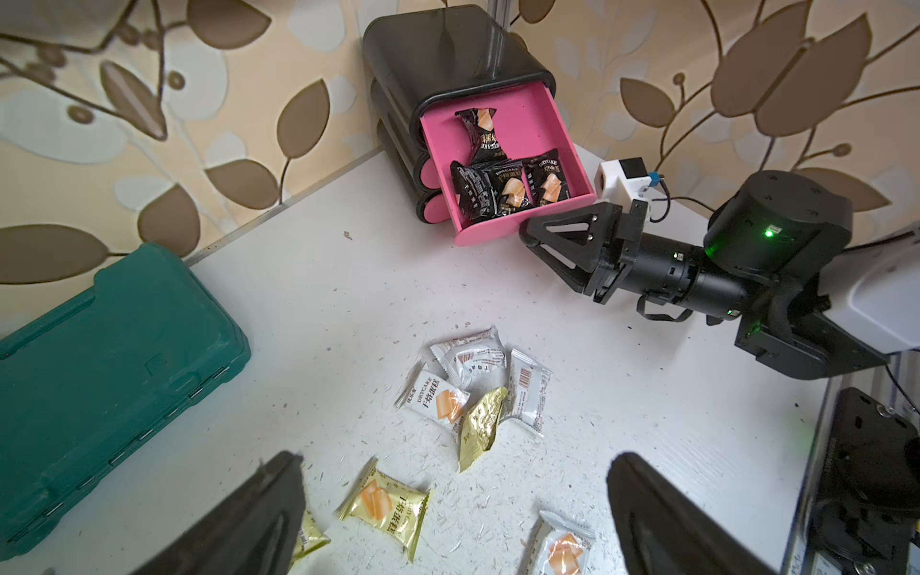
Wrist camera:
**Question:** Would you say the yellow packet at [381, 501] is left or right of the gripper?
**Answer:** left

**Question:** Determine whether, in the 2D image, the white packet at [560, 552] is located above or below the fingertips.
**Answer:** below

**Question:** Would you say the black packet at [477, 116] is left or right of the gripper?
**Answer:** right

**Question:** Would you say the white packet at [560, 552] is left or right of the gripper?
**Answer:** right

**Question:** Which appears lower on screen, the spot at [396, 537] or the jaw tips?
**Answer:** the spot at [396, 537]

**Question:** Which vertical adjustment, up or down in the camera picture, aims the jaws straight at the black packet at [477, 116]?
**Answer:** up

